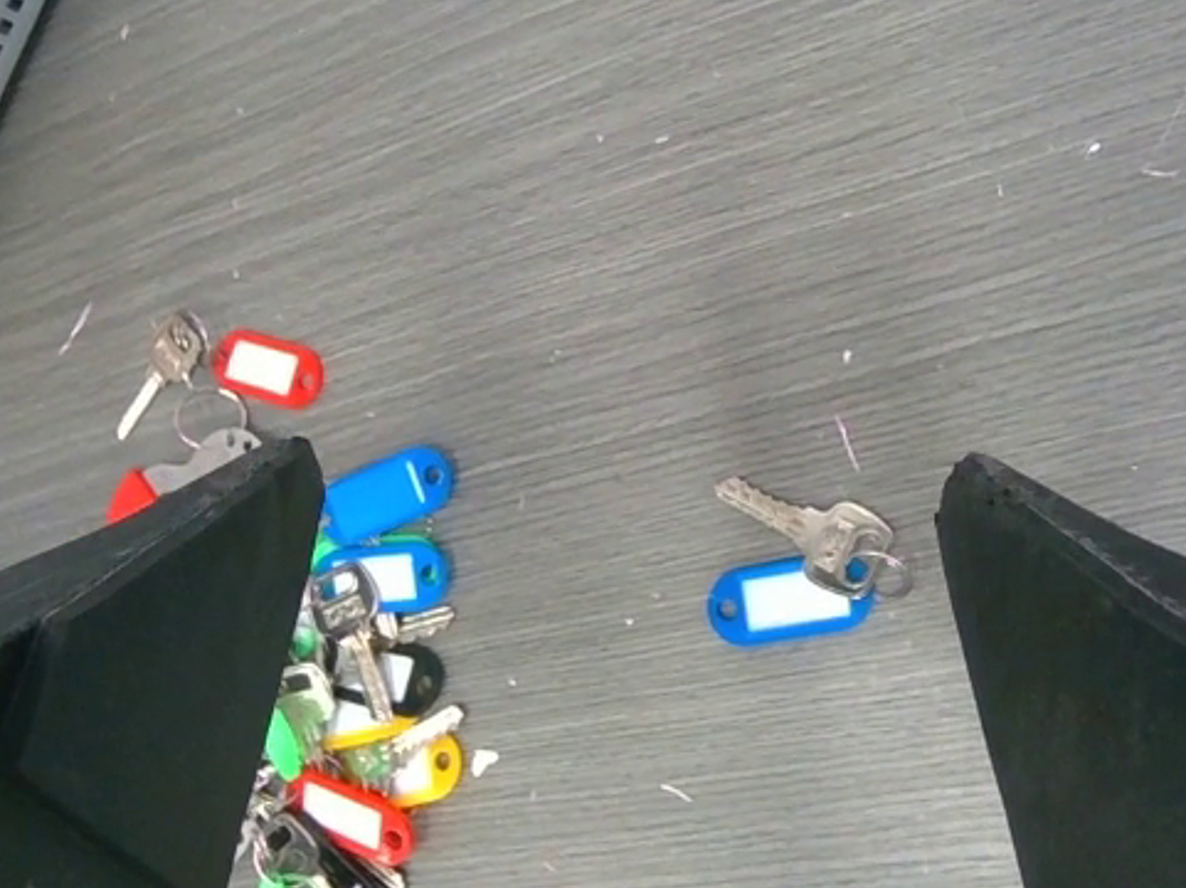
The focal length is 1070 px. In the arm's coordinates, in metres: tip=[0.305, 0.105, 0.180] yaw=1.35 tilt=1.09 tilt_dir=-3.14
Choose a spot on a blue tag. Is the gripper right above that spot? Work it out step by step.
Blue tag: at (408, 568)
Where the gripper would land: (864, 506)
Error right in the picture ≈ -0.146 m
Error up in the picture ≈ -0.018 m
Picture right, in the arm's axes = (cos(yaw), sin(yaw)) = (cos(1.35), sin(1.35)) = (0.219, 0.976)
Picture up, in the arm's axes = (-sin(yaw), cos(yaw)) = (-0.976, 0.219)
Move = error right * picture right + error up * picture up = -0.146 * (0.219, 0.976) + (-0.018) * (-0.976, 0.219) = (-0.014, -0.146) m
New position = tip + move = (0.305, 0.105) + (-0.014, -0.146) = (0.291, -0.041) m
Length of the move = sqrt((-0.014)^2 + (-0.146)^2) = 0.147 m
Lined up (within 0.02 m)? 0.147 >= 0.02, so no
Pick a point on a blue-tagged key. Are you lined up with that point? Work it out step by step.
Blue-tagged key: at (770, 608)
Where the gripper would land: (864, 506)
Error right in the picture ≈ -0.026 m
Error up in the picture ≈ -0.028 m
Picture right, in the arm's axes = (cos(yaw), sin(yaw)) = (cos(1.35), sin(1.35)) = (0.219, 0.976)
Picture up, in the arm's axes = (-sin(yaw), cos(yaw)) = (-0.976, 0.219)
Move = error right * picture right + error up * picture up = -0.026 * (0.219, 0.976) + (-0.028) * (-0.976, 0.219) = (0.022, -0.032) m
New position = tip + move = (0.305, 0.105) + (0.022, -0.032) = (0.327, 0.073) m
Length of the move = sqrt(0.022^2 + (-0.032)^2) = 0.039 m
Lined up (within 0.02 m)? 0.039 >= 0.02, so no
